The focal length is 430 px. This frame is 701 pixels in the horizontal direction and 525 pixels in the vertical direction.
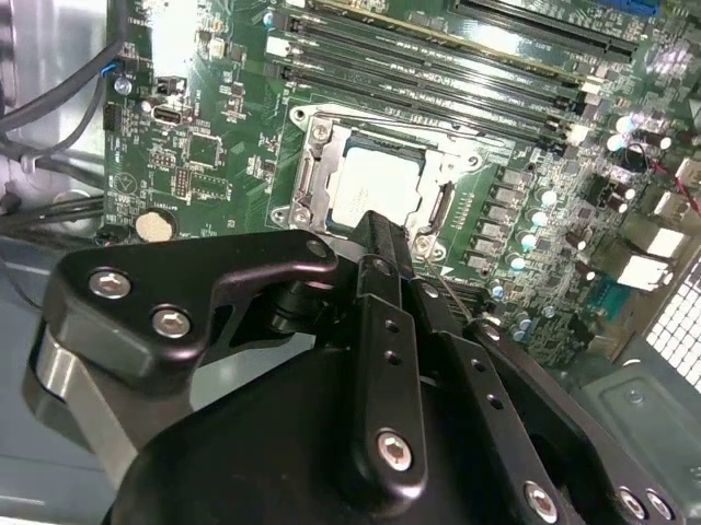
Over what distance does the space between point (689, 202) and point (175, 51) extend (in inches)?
10.94

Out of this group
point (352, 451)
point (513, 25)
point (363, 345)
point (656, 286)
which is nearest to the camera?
point (352, 451)

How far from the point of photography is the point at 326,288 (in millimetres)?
110

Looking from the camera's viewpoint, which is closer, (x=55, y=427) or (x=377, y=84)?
(x=55, y=427)

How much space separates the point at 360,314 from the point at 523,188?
7.23 inches

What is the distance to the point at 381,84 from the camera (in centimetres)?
21.6

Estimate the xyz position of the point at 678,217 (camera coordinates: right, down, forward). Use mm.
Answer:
(179, -23, 233)

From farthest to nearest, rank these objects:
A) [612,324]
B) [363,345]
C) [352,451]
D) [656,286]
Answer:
[612,324], [656,286], [363,345], [352,451]

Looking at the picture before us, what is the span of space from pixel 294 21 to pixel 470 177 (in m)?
0.120

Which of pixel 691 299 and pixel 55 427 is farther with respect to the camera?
pixel 691 299

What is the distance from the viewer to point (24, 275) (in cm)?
24.7

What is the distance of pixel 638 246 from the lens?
23.5 cm

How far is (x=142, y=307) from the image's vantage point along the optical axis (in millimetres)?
70

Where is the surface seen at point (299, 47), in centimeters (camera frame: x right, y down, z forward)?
(-2.4, -10.2, 20.6)

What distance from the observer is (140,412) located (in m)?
0.065

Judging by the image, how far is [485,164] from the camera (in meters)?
0.237

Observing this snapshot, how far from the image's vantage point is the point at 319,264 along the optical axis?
0.108 meters

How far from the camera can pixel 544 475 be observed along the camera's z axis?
0.070 metres

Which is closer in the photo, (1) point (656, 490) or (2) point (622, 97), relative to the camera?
(1) point (656, 490)

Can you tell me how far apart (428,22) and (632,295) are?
0.194 metres

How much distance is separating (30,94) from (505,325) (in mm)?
309

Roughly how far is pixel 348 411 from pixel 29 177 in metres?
0.275

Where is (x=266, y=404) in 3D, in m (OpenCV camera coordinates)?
(-0.013, 0.023, 0.069)
